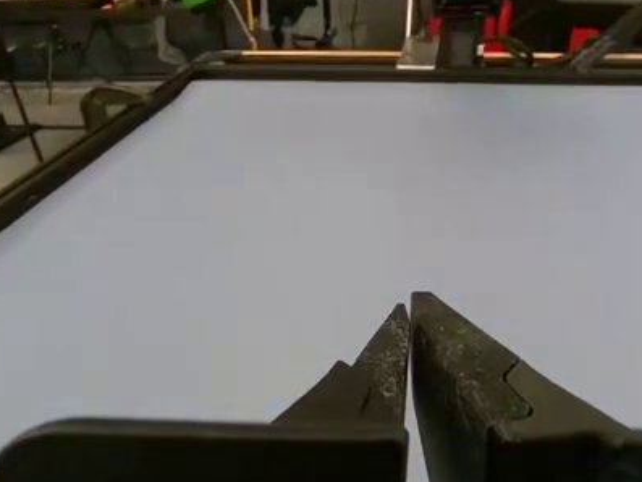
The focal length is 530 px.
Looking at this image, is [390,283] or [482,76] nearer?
[390,283]

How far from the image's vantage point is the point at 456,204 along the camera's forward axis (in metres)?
0.397

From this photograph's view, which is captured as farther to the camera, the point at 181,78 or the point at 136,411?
the point at 181,78

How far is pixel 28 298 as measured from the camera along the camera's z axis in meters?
0.332

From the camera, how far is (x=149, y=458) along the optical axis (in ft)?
0.116

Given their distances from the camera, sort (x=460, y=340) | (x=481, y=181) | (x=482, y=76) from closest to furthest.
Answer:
(x=460, y=340) → (x=481, y=181) → (x=482, y=76)

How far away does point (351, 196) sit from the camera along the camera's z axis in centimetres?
41.6

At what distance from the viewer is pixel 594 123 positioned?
514 millimetres

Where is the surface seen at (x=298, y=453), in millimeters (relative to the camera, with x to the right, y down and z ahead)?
(-1, 14, 35)

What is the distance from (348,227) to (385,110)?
0.796ft

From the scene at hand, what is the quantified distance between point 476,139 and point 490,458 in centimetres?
46.9

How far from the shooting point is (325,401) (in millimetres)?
61

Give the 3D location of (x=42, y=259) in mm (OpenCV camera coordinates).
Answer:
(-191, 13, 368)

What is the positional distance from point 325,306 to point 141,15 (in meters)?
2.113

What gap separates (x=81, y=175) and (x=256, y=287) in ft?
0.806

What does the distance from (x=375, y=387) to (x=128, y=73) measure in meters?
3.547

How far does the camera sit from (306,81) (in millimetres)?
690

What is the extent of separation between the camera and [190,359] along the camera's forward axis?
281 mm

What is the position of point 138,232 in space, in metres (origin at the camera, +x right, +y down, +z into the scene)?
(-0.133, -0.007, 0.390)

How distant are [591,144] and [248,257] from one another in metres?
0.339

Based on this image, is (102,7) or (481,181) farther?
(102,7)

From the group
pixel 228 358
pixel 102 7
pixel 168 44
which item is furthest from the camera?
pixel 168 44

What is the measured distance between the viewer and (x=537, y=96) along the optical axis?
23.32 inches
